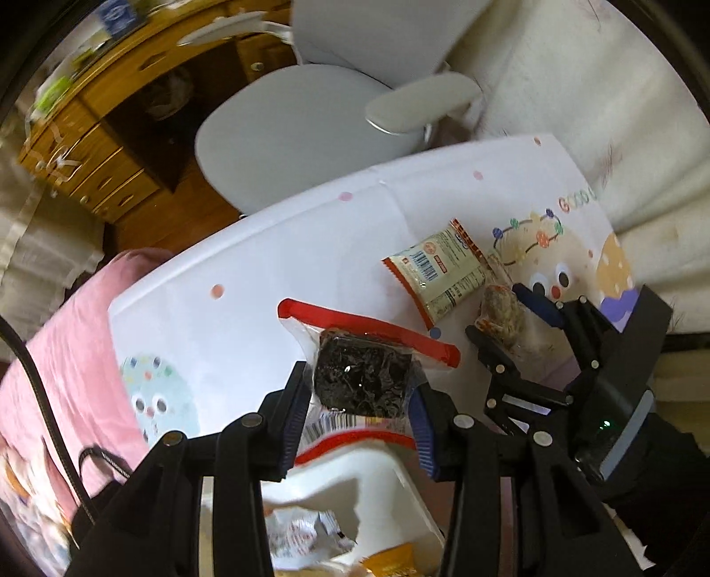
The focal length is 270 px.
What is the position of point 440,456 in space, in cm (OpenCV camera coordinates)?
(2.5, 4.5, 6.7)

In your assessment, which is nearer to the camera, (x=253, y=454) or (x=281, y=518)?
(x=253, y=454)

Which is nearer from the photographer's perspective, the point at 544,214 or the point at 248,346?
the point at 248,346

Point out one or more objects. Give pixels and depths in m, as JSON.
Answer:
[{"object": "white bin", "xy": [381, 470], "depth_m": 0.210}, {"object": "worktop", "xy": [249, 275], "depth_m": 0.238}]

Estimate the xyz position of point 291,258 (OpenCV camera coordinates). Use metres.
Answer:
(-0.056, -0.038, 0.241)

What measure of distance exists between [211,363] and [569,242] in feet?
1.382

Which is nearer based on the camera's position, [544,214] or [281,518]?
[281,518]

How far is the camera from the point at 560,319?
0.636 feet

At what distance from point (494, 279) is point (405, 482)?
20.9cm

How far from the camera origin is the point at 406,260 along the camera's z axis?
240mm

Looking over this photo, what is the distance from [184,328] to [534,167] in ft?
1.487

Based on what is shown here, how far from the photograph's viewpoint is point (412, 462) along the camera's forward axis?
208 mm

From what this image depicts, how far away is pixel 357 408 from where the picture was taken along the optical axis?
0.357 ft

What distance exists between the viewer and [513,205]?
0.259m

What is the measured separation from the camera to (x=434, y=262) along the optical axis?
0.235 meters

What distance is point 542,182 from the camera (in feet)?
0.880

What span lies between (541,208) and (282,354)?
0.331 metres

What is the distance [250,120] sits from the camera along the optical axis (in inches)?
19.19
